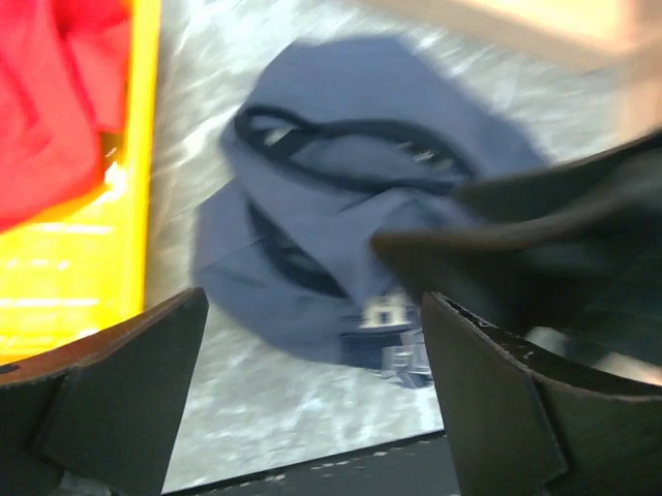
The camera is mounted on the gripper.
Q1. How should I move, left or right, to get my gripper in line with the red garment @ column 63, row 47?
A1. Left.

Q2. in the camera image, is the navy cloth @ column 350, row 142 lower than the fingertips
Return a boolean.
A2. False.

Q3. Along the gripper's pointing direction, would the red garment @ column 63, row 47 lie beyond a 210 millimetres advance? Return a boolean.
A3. False

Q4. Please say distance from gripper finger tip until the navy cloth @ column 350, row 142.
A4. Roughly 7.8 inches.

